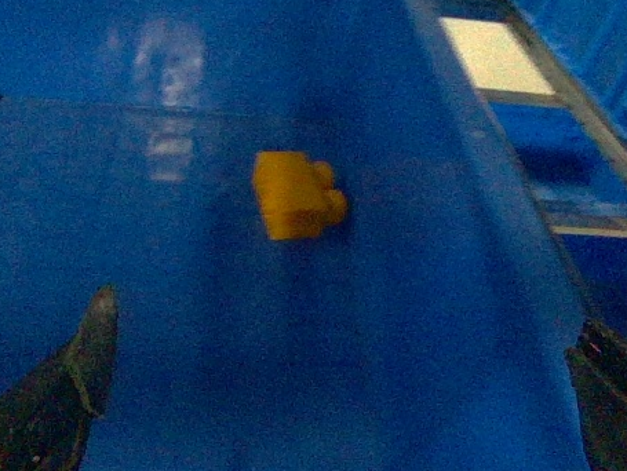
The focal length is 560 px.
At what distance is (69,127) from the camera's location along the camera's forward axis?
1.491 feet

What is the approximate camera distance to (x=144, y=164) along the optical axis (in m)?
0.437

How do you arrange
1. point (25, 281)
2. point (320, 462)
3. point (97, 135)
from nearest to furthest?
point (320, 462), point (25, 281), point (97, 135)

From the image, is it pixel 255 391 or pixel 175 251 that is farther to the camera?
pixel 175 251

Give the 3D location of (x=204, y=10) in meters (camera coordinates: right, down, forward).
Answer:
(-0.086, -0.177, 0.427)

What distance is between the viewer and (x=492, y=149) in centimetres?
23.1

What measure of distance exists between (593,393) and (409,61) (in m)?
0.238

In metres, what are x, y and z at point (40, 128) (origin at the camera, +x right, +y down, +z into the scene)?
(-0.227, -0.089, 0.448)

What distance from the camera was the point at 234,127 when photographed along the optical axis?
1.573ft

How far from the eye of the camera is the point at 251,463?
300 mm

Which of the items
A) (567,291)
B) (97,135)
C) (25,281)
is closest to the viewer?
(567,291)

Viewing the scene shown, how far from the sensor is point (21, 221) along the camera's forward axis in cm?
38.6

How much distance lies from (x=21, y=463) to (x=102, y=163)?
1.287 ft

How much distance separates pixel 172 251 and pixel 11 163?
154 mm

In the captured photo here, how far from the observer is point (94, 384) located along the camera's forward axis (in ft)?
0.303

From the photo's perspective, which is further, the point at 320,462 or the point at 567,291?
the point at 320,462

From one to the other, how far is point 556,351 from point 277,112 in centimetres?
37.0

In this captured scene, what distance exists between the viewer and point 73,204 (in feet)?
1.320

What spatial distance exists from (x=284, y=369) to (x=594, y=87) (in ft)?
1.718

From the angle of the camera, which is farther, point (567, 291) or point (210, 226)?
point (210, 226)

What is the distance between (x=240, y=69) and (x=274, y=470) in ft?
1.037

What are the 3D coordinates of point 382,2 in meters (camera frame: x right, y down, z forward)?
(0.045, -0.155, 0.365)

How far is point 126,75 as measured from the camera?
46.0 cm
